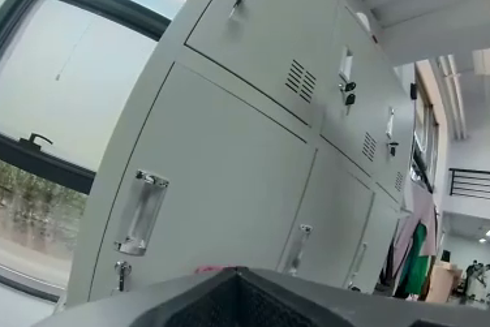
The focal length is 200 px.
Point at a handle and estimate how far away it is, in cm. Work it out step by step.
Position in the image: (147, 189)
Edge pixels: (124, 208), (156, 219)
Size in the image = sqrt((156 - 124)**2 + (219 - 208)**2) = 34 px
Physical size ~ 4.1 cm
Depth = focal length * physical size / size in the image = 200 * 4.1 / 34 = 24.1 cm
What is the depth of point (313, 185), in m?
0.364
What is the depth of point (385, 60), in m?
0.506
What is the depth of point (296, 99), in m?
0.328
